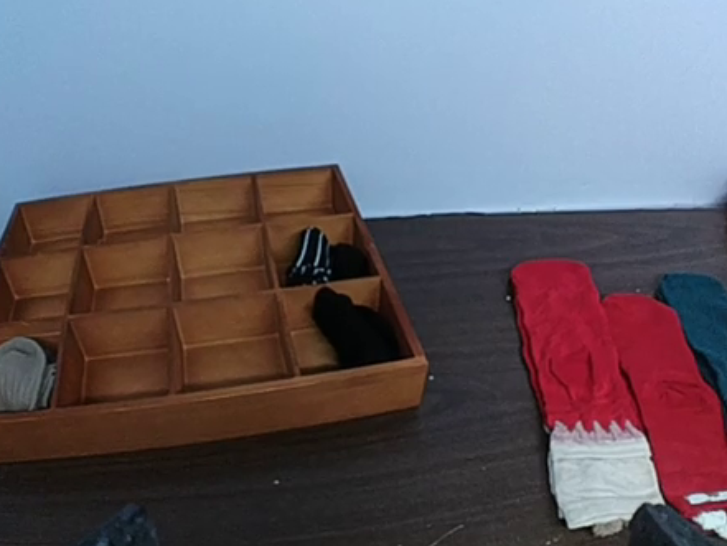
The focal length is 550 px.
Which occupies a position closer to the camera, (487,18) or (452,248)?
(487,18)

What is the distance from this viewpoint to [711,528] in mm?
301

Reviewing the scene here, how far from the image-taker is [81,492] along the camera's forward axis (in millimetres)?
325

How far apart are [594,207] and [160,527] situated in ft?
1.956

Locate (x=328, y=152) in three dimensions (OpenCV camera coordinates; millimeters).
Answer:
(-36, -122, 556)

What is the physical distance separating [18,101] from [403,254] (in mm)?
413

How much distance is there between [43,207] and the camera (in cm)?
49.2

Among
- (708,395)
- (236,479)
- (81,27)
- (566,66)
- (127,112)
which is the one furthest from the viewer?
(566,66)

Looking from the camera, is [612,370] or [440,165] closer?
[612,370]

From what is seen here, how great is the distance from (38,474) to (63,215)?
0.271m

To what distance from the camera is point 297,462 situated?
360mm

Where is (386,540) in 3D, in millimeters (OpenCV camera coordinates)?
(13, 167, 319)

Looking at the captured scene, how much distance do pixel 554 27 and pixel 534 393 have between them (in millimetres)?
361

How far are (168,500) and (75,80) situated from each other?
1.248 feet

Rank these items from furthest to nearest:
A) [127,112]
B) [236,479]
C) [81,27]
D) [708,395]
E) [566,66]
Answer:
1. [566,66]
2. [127,112]
3. [81,27]
4. [708,395]
5. [236,479]

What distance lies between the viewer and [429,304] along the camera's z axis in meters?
0.488

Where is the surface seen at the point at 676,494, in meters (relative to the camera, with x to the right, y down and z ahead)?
(0.216, 0.156, 0.323)

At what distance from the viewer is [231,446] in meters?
0.366

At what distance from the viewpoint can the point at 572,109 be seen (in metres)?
0.565

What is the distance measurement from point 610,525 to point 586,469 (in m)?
0.044

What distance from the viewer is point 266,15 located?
0.457 m

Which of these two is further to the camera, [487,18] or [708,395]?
[487,18]

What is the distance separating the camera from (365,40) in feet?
1.599
